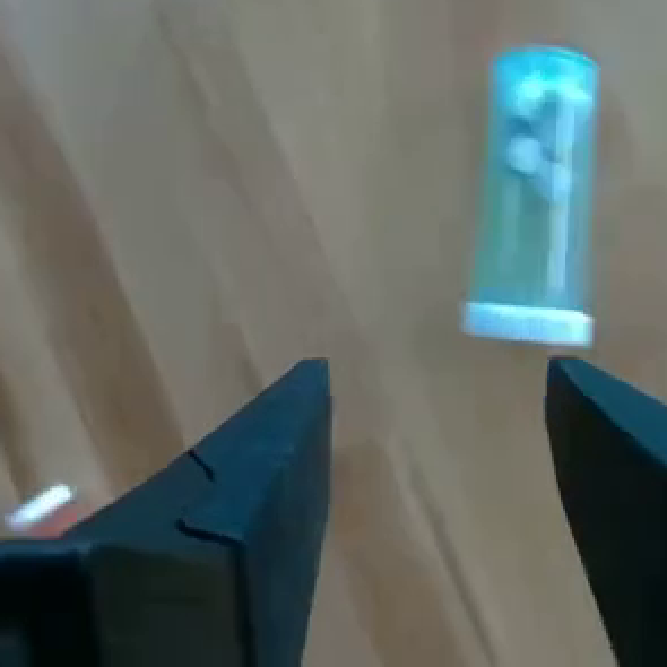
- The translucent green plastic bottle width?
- Looks like 2.6 cm.
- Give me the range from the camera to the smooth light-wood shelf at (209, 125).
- Looks like 33.8 cm.
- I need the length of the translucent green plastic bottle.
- 7.0 cm.
